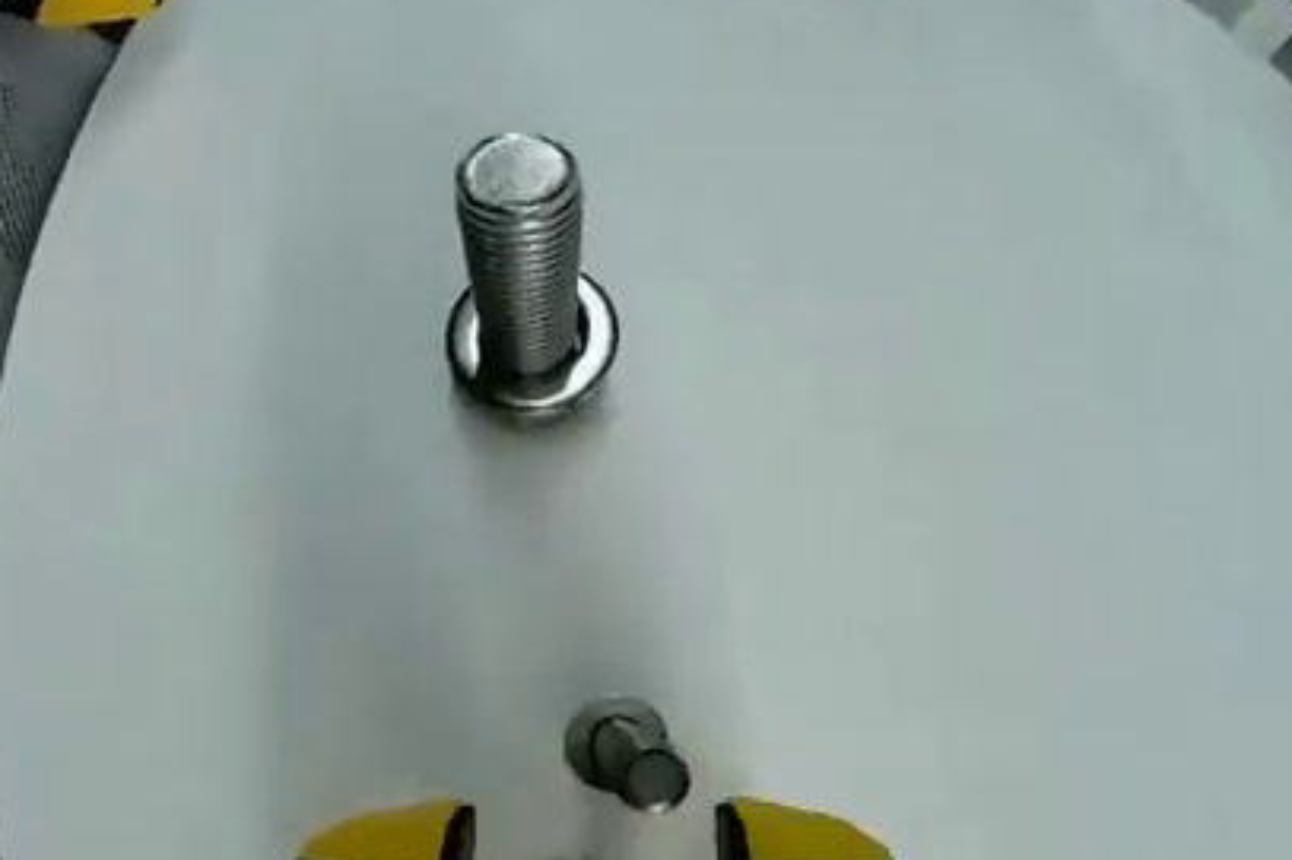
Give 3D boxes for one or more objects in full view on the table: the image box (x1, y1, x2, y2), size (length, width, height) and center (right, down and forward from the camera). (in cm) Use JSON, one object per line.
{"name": "silver metal bolt", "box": [448, 133, 619, 419], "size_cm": [3.4, 2.5, 6.7], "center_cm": [-2.2, -2.3, 12.1]}

